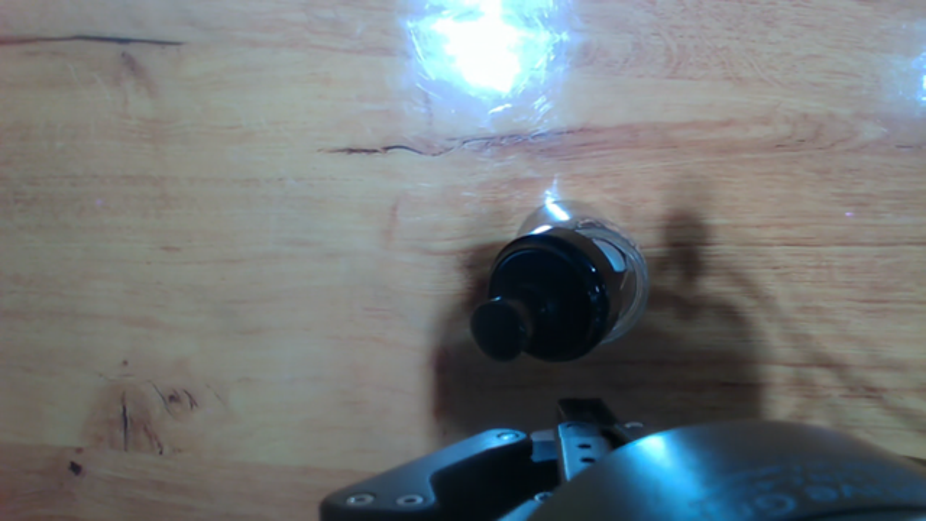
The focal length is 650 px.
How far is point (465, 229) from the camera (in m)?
0.419
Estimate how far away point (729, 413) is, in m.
0.441
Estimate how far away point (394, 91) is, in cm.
40.3
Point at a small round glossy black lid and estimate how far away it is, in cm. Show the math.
Position in the image: (544, 317)
Edge pixels: (489, 293), (619, 296)
Size in pixels = sqrt((619 - 489)^2 + (296 - 293)^2) = 130 px
Actual size ≈ 6.1 cm
Depth = focal length * actual size / size in pixels = 650 * 6.1 / 130 = 30.5 cm
